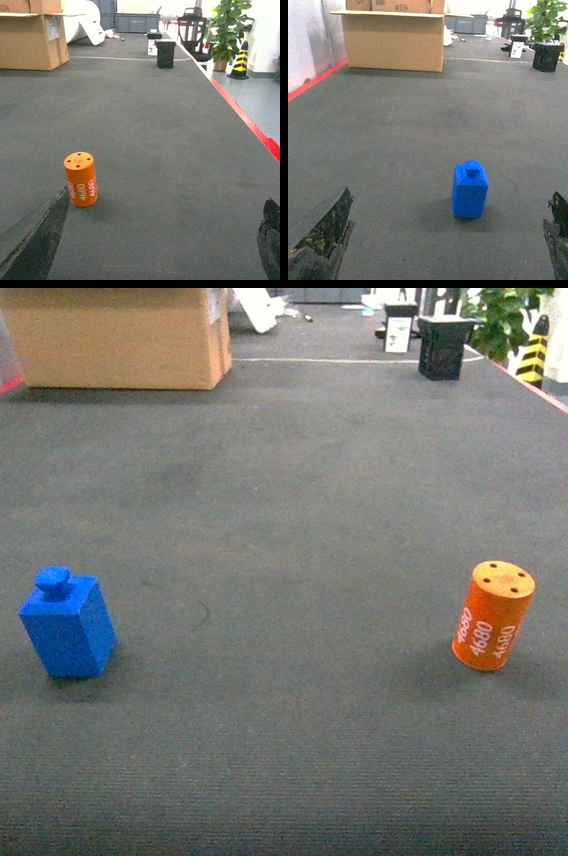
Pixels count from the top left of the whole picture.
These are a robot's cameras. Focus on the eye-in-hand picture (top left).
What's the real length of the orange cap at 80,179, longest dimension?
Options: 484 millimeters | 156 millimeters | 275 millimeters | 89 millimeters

89 millimeters

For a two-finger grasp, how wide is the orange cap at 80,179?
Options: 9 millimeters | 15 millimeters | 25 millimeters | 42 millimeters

42 millimeters

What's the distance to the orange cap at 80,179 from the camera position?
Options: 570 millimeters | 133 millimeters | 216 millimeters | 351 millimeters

351 millimeters

